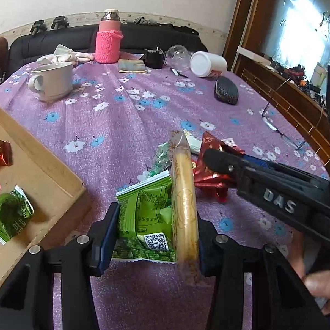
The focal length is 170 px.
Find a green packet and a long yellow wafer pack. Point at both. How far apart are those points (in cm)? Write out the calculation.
Green packet: pixel (145, 219), depth: about 9.9 cm
Long yellow wafer pack: pixel (184, 211), depth: about 8.5 cm
Difference across the image: about 2.3 cm
Depth difference = 9.9 - 8.5 = 1.4 cm
Distance = sqrt(difference across the image^2 + depth difference^2) = sqrt(2.3^2 + 1.4^2) = 2.7 cm
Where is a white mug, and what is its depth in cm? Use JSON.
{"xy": [53, 80], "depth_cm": 23.6}
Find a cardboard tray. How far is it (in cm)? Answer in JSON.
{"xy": [54, 170], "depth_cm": 15.1}
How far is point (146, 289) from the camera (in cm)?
11.0
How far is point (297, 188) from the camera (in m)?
0.061
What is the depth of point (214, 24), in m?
1.260
